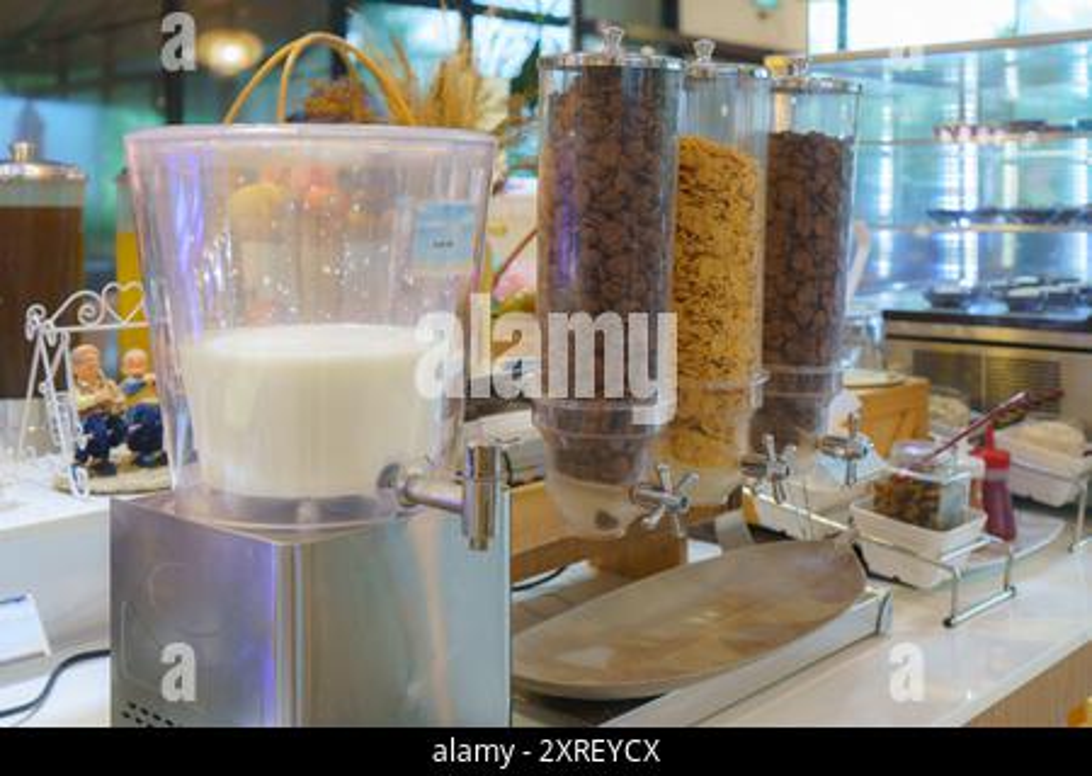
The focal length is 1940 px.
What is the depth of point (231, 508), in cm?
131.6
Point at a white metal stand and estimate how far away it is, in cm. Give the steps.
Location: (61, 367)
Opposite edges: (35, 457), (91, 292)
Size in the image = sqrt((91 - 35)^2 + (457 - 292)^2) = 174 px
Physical size: about 15.9 cm
Distance = focal length * physical size / size in the image = 1940 * 15.9 / 174 = 177.3 cm
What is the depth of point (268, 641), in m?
1.285
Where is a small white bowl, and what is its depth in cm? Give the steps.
Location: (913, 544)
Opposite edges: (862, 541), (974, 541)
Size in the image = 974 - 862 = 112 px
Physical size: about 11.1 cm
Distance = focal length * physical size / size in the image = 1940 * 11.1 / 112 = 192.3 cm
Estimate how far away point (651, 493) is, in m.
1.499
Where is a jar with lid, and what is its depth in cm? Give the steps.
Location: (603, 277)
Opposite edges: (598, 534), (612, 30)
Size in the image = sqrt((612 - 598)^2 + (534 - 30)^2) = 504 px
Physical size: about 38.9 cm
Distance = focal length * physical size / size in the image = 1940 * 38.9 / 504 = 149.7 cm
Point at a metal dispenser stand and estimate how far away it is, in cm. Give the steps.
Location: (316, 609)
Opposite edges: (112, 629), (505, 595)
Size in the image = sqrt((505 - 112)^2 + (629 - 595)^2) = 394 px
Physical size: about 26.9 cm
Distance = focal length * physical size / size in the image = 1940 * 26.9 / 394 = 132.5 cm
